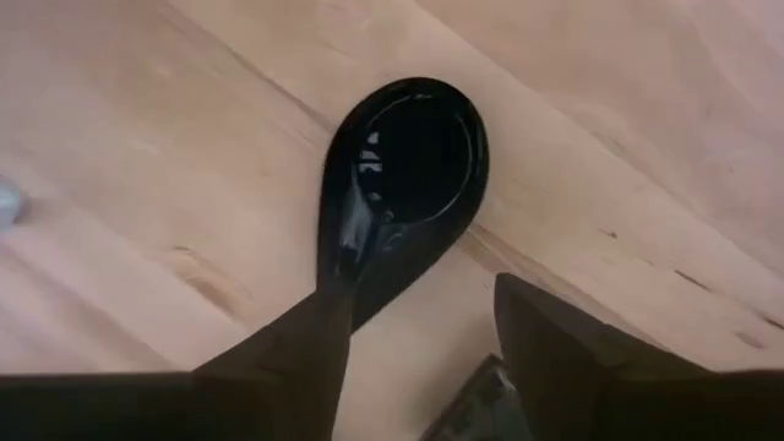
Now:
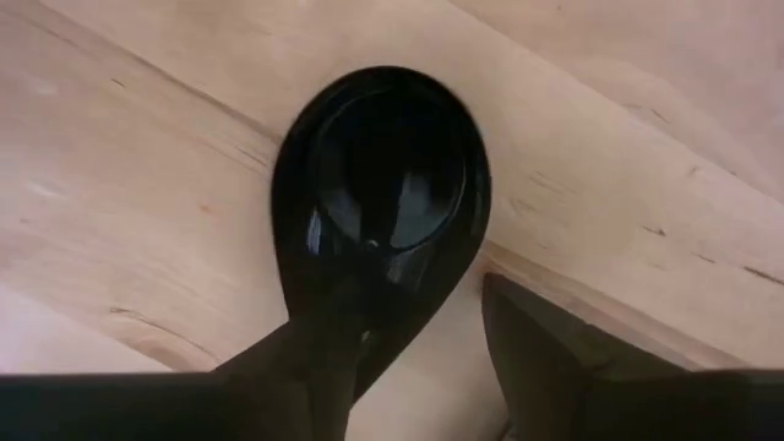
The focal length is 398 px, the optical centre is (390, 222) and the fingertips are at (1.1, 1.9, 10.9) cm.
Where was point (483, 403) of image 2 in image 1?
[460, 366]
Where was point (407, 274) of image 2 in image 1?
[411, 240]
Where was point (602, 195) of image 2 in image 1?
[568, 199]
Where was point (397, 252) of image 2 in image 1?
[407, 223]
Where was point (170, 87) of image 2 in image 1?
[256, 78]
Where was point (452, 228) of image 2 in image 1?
[451, 209]
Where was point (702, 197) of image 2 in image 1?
[646, 210]
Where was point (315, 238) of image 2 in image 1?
[348, 205]
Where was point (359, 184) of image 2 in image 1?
[389, 167]
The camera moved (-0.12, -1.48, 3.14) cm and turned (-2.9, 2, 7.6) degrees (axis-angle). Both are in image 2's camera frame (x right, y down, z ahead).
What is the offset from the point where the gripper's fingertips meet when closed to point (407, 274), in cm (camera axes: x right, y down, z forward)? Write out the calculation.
Same point in image 1: (411, 240)
Lens distortion: small
With the camera's turn undone = (411, 240) rotated by (2.9, -2, -7.6) degrees = (398, 218)
Disparity in y = 218 - 274 = -56 px
Pixels from centre = 218 - 222 = -4 px
Depth = (focal length * move down - pixels from centre * move ahead) / disparity = (398 * (-1.48) - (-4) * 3.14) / (-56) = (-589.04 - (-12.56)) / (-56) = -576.48 / (-56) = 10.3 cm
Right of the camera = (x - centre x) * depth / focal length = (407 - 390) * 10.3 / 398 = 0.4 cm
Down from the camera = (y - centre y) * depth / focal length = (274 - 222) * 10.3 / 398 = 1.3 cm
Offset = (right, down, depth) - fingertips = (0.4, 1.3, 10.3) - (1.1, 1.9, 10.9) = (-0.7, -0.6, -0.6) cm
Between the fingers? yes
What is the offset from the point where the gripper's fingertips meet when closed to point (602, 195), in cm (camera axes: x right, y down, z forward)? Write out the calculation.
Same point in image 1: (568, 199)
Lens distortion: small
With the camera's turn undone = (568, 199) rotated by (2.9, -2, -7.6) degrees = (547, 157)
Disparity in x = 547 - 602 = -55 px
Pixels from centre = 547 - 390 = 157 px
Depth = (focal length * move right - pixels from centre * move ahead) / disparity = (398 * (-0.12) - 157 * 3.14) / (-55) = (-47.76 - 492.98) / (-55) = -540.74 / (-55) = 9.8 cm
Right of the camera = (x - centre x) * depth / focal length = (602 - 390) * 9.8 / 398 = 5.2 cm
Down from the camera = (y - centre y) * depth / focal length = (195 - 222) * 9.8 / 398 = -0.7 cm
Offset = (right, down, depth) - fingertips = (5.2, -0.7, 9.8) - (1.1, 1.9, 10.9) = (4.1, -2.6, -1.1) cm
Between the fingers? no
